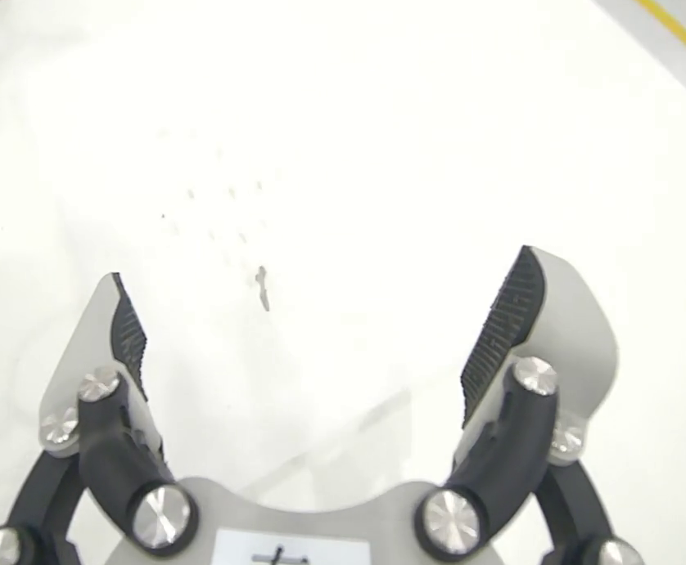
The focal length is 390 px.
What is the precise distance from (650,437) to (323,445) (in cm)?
16.8

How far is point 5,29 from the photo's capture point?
238 mm

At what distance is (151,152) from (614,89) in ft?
1.059

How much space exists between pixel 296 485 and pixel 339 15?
1.007ft

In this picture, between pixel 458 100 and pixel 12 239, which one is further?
pixel 458 100

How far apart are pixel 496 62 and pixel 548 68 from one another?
3.8 cm

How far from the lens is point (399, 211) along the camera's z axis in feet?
0.773

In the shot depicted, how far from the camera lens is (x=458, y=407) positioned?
0.685ft

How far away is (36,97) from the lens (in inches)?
8.86

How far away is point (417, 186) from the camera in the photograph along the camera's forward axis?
242 millimetres

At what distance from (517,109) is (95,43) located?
0.984 feet

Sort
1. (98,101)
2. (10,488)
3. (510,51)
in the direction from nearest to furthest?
(10,488) < (98,101) < (510,51)

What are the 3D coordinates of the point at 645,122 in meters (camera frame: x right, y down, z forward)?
(0.211, -0.112, 0.281)

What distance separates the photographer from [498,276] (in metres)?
0.233

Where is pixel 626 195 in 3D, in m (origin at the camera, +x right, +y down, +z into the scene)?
(0.179, -0.056, 0.260)

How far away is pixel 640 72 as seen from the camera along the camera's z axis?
295mm

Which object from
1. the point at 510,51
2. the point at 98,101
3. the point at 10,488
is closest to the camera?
the point at 10,488

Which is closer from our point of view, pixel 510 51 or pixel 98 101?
pixel 98 101

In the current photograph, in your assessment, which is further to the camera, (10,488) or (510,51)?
(510,51)

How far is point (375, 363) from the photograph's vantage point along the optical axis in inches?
8.24

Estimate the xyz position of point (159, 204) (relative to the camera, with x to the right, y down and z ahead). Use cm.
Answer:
(-10.6, -4.7, 21.6)

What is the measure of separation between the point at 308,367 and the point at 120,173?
0.525 ft

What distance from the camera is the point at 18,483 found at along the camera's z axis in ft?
0.554
